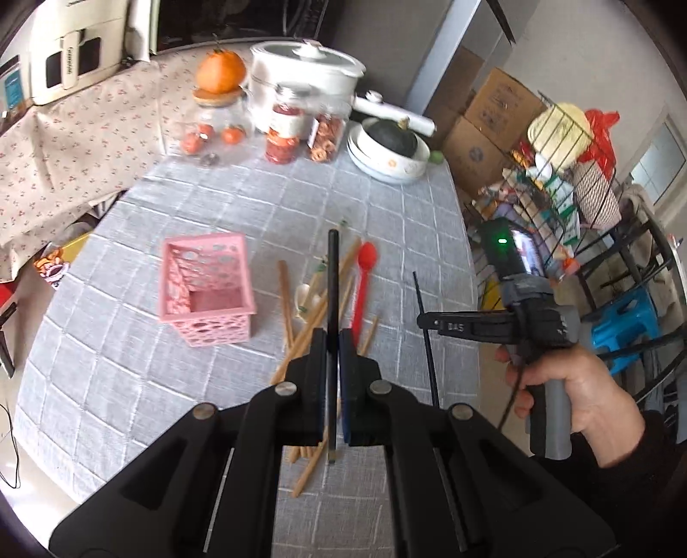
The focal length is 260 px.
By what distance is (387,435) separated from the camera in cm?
6.6

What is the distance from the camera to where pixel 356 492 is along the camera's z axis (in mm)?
209

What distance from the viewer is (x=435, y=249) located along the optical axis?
1.436 ft

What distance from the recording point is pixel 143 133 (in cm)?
43.1

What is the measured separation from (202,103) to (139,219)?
201 millimetres

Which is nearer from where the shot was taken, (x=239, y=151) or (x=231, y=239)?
(x=231, y=239)

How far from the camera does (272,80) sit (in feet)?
1.232

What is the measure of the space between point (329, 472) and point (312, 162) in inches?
19.34

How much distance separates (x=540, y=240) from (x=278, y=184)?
559 millimetres

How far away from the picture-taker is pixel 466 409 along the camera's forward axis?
0.065 m

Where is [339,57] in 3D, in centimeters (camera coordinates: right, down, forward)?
(1.7, -45.8, 43.2)

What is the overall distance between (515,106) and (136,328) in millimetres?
1276

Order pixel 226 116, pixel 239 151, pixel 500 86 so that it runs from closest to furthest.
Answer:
pixel 226 116 → pixel 239 151 → pixel 500 86

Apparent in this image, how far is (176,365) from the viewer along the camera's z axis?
233 millimetres

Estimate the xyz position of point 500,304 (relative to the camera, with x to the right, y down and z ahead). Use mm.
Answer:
(431, 86, 572)

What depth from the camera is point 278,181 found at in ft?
1.375

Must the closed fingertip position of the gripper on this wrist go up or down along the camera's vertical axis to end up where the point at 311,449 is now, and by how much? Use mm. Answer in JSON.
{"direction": "down", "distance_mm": 149}

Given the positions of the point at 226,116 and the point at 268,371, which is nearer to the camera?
the point at 268,371

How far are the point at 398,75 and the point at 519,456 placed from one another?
34.26 inches

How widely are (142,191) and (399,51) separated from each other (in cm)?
76.3

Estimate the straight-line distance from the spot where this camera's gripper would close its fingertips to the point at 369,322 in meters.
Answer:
0.204

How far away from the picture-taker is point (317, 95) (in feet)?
1.311

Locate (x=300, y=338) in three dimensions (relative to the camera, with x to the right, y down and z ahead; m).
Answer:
(-0.034, 0.075, 0.282)

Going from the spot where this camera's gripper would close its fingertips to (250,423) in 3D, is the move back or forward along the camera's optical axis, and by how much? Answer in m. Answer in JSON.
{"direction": "back", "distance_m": 0.068}

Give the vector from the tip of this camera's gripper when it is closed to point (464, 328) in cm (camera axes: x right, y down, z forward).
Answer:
(10.7, 1.1, 5.9)

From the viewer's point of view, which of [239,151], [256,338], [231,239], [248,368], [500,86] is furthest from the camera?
[500,86]

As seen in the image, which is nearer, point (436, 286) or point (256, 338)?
point (256, 338)
